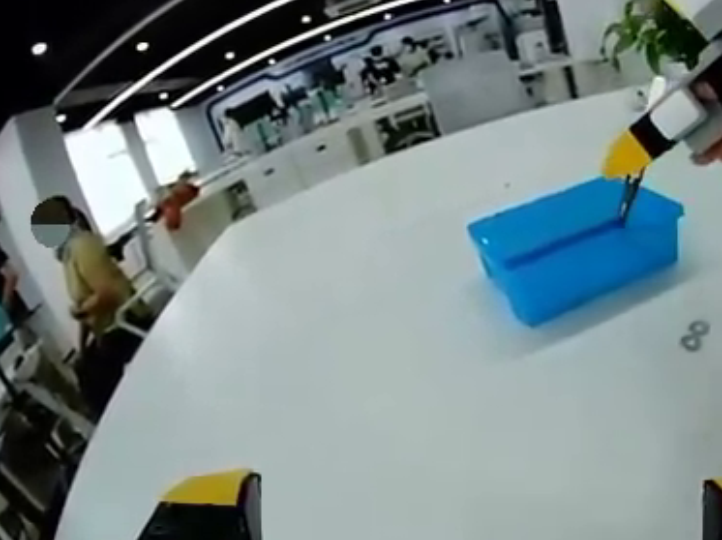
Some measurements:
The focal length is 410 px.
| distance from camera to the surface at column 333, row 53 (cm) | 480.9 |
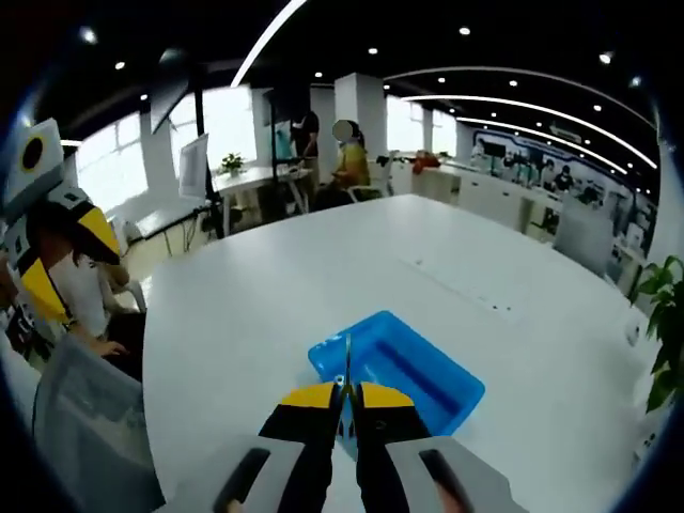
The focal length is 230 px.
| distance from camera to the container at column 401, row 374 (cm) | 26.4 |
